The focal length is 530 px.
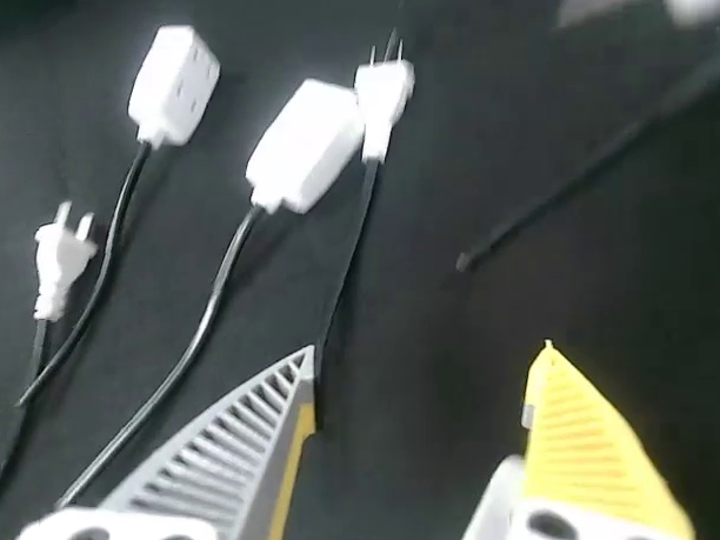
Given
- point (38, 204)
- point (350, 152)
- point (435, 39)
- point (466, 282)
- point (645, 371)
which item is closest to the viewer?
point (645, 371)

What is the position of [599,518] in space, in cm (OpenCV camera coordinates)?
(3.2, 3.3, 7.2)

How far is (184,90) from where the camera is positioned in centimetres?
25.4

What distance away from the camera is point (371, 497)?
167 mm

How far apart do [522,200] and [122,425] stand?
17.1 centimetres

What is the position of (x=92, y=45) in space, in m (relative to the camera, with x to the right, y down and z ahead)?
(-0.163, -0.137, 0.322)

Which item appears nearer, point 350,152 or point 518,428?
point 518,428

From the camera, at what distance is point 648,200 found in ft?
0.61

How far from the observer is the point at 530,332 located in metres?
0.18

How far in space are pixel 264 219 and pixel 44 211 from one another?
0.412 ft

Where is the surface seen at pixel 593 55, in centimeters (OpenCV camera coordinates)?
(9.4, -8.6, 21.8)

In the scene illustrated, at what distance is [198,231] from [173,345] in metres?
0.05

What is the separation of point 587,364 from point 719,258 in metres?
0.05

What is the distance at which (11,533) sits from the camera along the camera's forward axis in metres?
0.20

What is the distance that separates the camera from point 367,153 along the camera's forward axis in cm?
22.2

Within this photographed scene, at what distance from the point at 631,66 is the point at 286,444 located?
0.20 m

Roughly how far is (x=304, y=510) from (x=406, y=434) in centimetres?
4.0

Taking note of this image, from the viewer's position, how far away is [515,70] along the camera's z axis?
8.86 inches

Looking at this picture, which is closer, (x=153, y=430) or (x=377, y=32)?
(x=153, y=430)

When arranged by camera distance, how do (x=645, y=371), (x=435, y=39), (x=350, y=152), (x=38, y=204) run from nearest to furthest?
(x=645, y=371) < (x=350, y=152) < (x=435, y=39) < (x=38, y=204)

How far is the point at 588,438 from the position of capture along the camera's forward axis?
0.297 ft

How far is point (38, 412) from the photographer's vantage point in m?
0.21

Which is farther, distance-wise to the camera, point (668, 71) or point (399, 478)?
point (668, 71)
